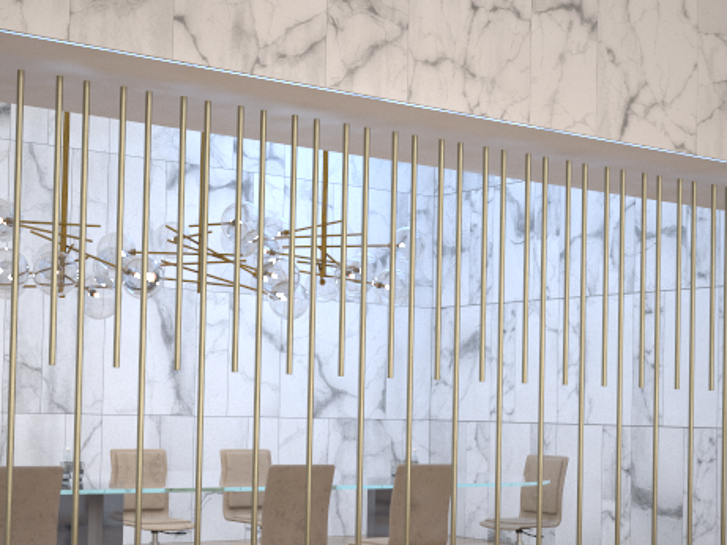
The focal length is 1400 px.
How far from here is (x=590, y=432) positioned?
1353 centimetres

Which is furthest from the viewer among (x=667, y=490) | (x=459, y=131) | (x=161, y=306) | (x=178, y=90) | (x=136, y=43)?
(x=161, y=306)

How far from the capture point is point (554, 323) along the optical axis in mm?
14064

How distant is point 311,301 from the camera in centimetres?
534

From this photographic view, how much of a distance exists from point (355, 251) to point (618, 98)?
9153mm

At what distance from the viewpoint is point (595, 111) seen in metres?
5.92

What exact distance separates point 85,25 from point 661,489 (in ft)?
30.8

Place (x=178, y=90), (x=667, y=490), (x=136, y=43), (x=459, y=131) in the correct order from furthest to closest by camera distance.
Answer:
(x=667, y=490) > (x=459, y=131) > (x=178, y=90) > (x=136, y=43)

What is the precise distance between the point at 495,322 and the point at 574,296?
1.18 meters

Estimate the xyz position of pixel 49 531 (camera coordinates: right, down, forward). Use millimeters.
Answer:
(-1748, 1443, 7668)

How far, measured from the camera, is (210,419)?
1386cm

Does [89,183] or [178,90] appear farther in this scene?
[89,183]

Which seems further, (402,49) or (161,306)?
(161,306)

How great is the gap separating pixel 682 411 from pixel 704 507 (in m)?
0.89

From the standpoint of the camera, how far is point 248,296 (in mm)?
14230

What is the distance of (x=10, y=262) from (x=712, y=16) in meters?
4.40

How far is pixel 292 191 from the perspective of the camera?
532 cm

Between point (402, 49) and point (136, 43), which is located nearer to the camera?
point (136, 43)

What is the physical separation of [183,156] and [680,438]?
8574mm

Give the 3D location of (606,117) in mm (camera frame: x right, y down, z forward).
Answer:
(1018, -648, 5961)

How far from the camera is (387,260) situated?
50.3 feet

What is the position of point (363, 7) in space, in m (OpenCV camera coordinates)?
(0.00, -0.98, 5.24)

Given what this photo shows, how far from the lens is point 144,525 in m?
10.4
